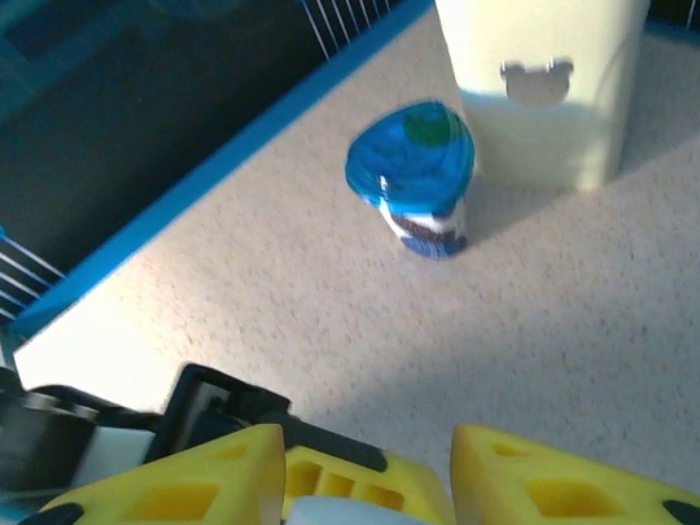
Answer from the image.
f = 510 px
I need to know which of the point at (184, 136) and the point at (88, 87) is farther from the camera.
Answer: The point at (184, 136).
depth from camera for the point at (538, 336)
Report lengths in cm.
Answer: 37.4cm.
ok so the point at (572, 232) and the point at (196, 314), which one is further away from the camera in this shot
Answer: The point at (196, 314).
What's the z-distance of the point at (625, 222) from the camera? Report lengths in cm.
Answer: 39.9cm.
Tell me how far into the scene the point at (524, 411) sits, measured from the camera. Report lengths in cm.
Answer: 35.0cm.
